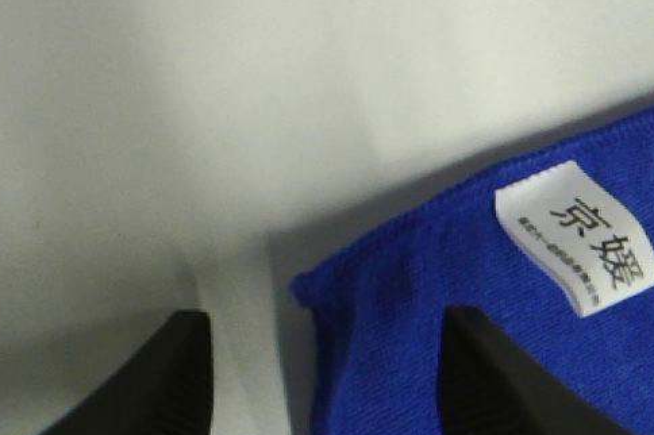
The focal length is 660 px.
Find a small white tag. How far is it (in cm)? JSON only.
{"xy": [562, 219], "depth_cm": 15.1}
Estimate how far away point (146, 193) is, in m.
0.121
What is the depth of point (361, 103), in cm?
13.9
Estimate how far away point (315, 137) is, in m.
0.135
